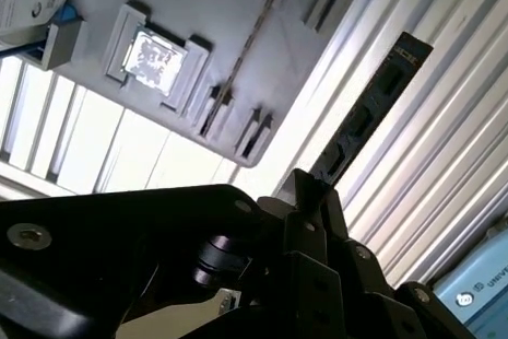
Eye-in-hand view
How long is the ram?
2.1 inches.
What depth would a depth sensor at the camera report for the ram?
5.5 inches.
